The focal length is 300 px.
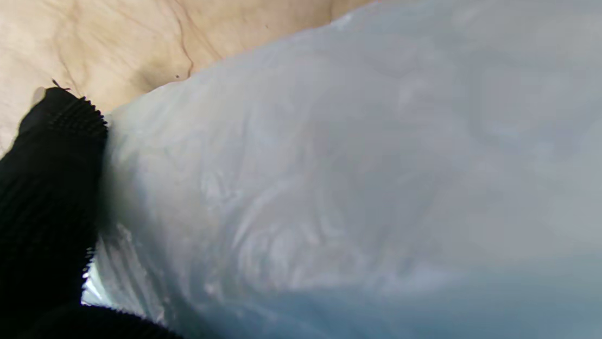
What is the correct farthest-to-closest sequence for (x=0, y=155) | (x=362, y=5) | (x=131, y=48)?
(x=0, y=155)
(x=131, y=48)
(x=362, y=5)

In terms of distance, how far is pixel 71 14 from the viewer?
10.4cm

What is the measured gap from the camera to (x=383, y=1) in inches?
3.30

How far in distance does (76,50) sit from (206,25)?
0.198 feet

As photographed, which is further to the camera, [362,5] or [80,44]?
[80,44]

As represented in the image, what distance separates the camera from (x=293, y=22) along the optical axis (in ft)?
0.30

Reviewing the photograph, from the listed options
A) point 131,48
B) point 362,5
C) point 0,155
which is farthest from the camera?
point 0,155

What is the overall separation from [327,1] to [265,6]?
0.74 inches

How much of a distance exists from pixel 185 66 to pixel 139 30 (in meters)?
0.02

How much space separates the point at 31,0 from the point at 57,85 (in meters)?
0.04

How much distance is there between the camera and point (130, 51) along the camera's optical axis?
0.373 feet

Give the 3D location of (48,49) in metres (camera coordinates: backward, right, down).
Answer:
(-0.118, -0.104, -0.049)

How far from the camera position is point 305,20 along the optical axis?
9.1cm

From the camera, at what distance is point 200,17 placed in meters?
0.10

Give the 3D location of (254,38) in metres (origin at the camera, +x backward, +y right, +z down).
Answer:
(-0.099, -0.015, -0.043)

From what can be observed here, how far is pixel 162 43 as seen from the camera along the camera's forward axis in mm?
109

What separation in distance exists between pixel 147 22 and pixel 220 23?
0.086ft

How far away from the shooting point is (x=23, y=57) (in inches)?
4.87

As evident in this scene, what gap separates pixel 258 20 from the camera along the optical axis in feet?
0.31

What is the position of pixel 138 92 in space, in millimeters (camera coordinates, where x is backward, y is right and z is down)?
(-132, -73, -34)

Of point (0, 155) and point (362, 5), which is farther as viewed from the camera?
point (0, 155)

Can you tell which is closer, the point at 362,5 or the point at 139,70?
the point at 362,5

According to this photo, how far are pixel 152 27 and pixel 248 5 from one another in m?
0.04
